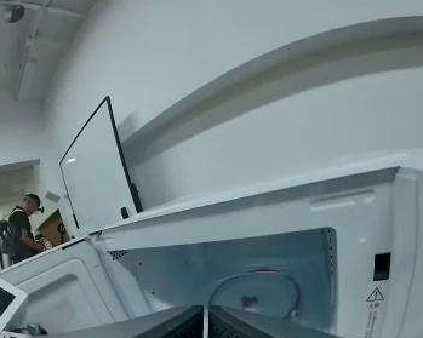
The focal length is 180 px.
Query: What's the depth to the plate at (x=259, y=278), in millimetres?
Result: About 331 mm.
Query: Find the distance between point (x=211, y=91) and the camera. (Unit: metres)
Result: Point (x=211, y=91) sits about 0.942 m away.
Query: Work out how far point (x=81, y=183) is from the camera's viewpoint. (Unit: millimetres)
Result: Estimated at 1359 mm.
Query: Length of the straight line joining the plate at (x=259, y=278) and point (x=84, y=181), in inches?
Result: Looks like 59.8 in.
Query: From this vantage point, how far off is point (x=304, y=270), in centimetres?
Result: About 30.5 cm.
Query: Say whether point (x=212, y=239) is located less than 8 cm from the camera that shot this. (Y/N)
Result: N
